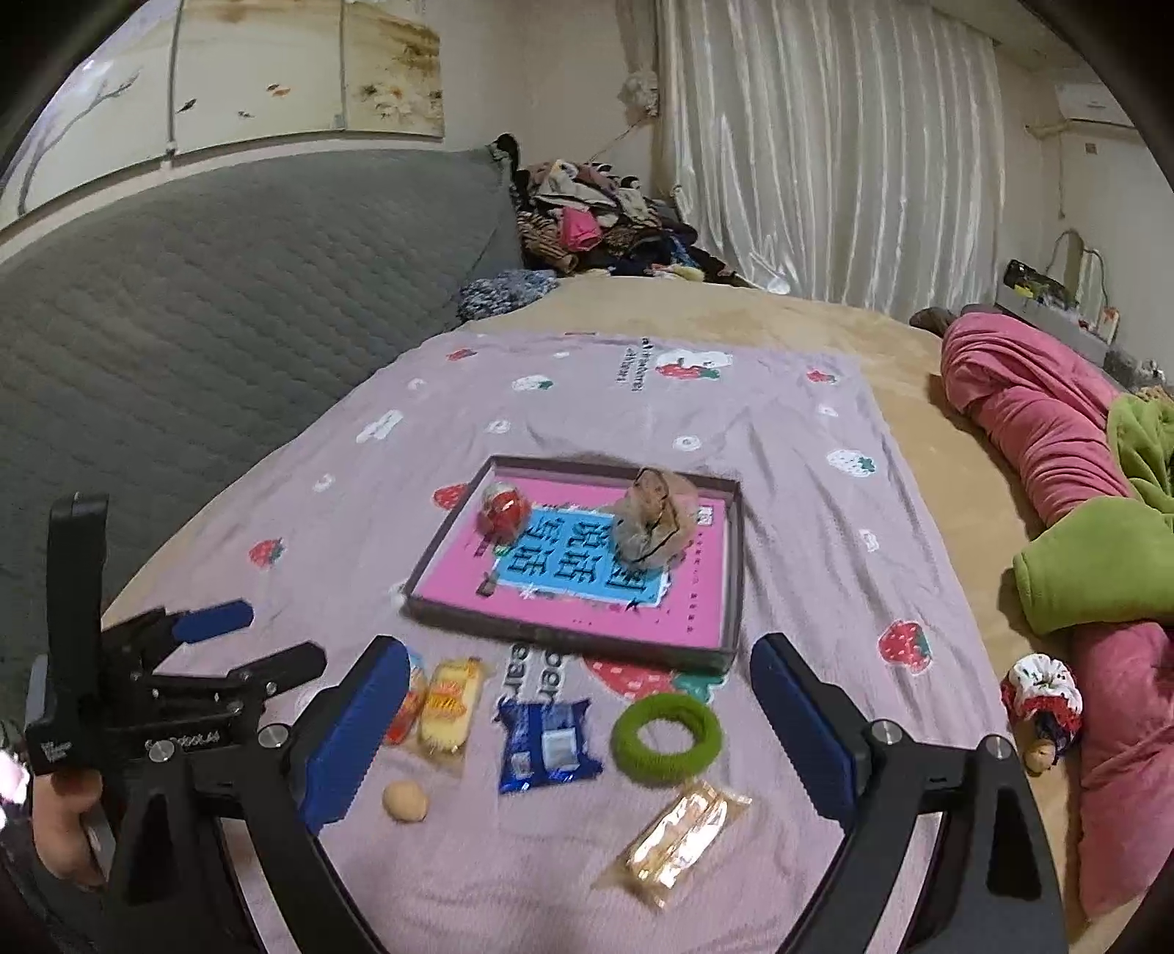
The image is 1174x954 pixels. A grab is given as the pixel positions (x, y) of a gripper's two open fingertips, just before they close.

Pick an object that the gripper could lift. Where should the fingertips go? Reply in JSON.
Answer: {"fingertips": [[494, 746], [599, 729]]}

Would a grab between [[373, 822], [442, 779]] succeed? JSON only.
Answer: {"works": true}

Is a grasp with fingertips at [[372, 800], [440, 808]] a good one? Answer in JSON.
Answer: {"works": true}

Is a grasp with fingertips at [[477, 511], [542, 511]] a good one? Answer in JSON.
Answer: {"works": true}

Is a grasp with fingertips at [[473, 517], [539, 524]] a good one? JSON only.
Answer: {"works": true}

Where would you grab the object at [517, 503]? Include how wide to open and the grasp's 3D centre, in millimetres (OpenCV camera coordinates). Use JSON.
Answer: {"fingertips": [[477, 524], [540, 511]], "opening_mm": 69, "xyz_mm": [-80, 5, 480]}

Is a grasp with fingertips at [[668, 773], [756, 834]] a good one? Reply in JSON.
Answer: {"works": false, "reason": "blocked"}

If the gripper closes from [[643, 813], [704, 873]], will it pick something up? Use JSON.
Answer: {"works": true}

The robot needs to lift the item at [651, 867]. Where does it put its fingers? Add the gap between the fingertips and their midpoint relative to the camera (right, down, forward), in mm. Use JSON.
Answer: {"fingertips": [[646, 809], [717, 861]], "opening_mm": 62, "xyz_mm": [64, 210, 234]}

